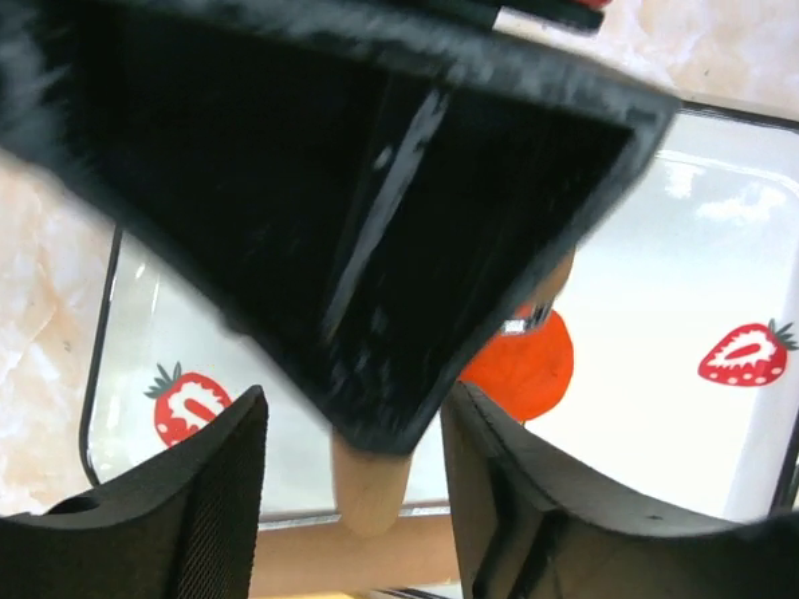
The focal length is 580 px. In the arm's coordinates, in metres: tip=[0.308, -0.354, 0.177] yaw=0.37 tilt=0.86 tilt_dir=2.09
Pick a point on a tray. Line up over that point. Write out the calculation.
Tray: pixel (731, 248)
Spot straight below the gripper: (363, 396)
Error right in the image ~ 0.151 m
Error up in the image ~ 0.053 m
Image right, in the arm's axes = (cos(yaw), sin(yaw)) = (cos(0.37), sin(0.37)) = (0.932, 0.362)
Image up, in the arm's axes = (-sin(yaw), cos(yaw)) = (-0.362, 0.932)
Move = error right * image right + error up * image up = 0.151 * (0.932, 0.362) + 0.053 * (-0.362, 0.932) = (0.122, 0.104) m
Goal = tip + move = (0.308, -0.354) + (0.122, 0.104) = (0.430, -0.250) m
Length of the move = sqrt(0.122**2 + 0.104**2) = 0.160 m
Lined up before the move (within 0.02 m)? 0.160 >= 0.02, so no
